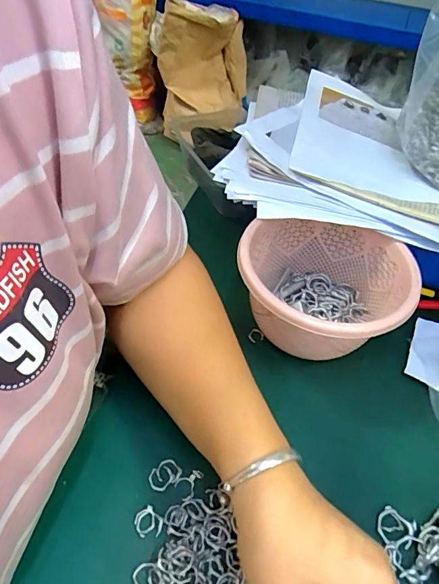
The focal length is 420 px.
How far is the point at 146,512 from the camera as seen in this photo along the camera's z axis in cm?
29.3

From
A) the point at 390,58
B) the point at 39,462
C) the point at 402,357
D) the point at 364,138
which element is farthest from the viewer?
the point at 390,58

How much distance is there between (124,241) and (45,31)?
10.2 centimetres

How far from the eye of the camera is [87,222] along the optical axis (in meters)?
0.204

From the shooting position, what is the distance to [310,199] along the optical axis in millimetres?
395

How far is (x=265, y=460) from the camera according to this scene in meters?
0.233

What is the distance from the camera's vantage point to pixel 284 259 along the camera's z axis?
0.434 meters

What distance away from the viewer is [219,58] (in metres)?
2.123

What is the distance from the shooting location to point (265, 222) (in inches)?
15.06

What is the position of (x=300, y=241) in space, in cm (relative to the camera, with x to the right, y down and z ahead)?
(8.3, -5.2, 43.0)

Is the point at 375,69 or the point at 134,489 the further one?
the point at 375,69

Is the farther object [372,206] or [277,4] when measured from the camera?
[277,4]

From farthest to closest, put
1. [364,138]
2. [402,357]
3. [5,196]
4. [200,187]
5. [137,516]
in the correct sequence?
[200,187] > [364,138] > [402,357] > [137,516] > [5,196]

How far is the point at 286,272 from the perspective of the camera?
43.7cm

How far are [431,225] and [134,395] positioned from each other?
0.992 ft

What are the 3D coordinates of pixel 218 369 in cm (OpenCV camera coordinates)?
(-0.1, 5.1, 27.3)

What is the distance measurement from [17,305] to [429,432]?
34.0 centimetres

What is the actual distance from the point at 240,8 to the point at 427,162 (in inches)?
82.16

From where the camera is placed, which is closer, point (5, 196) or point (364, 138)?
point (5, 196)

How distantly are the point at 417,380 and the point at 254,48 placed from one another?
7.941 ft

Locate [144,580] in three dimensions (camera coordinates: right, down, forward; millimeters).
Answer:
(-48, 184, 268)

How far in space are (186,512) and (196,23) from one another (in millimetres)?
1970

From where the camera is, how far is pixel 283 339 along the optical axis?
371 mm
